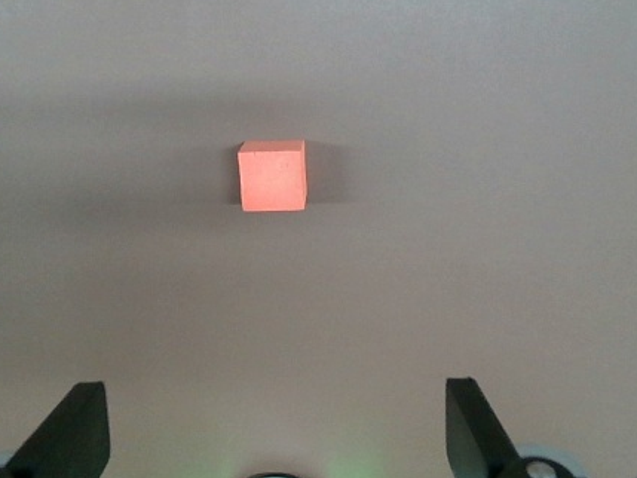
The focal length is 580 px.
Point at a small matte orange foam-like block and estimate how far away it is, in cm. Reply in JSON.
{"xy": [273, 184], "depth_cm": 55.7}
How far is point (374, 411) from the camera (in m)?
0.69
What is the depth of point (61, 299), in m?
0.67
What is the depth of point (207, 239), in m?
0.64
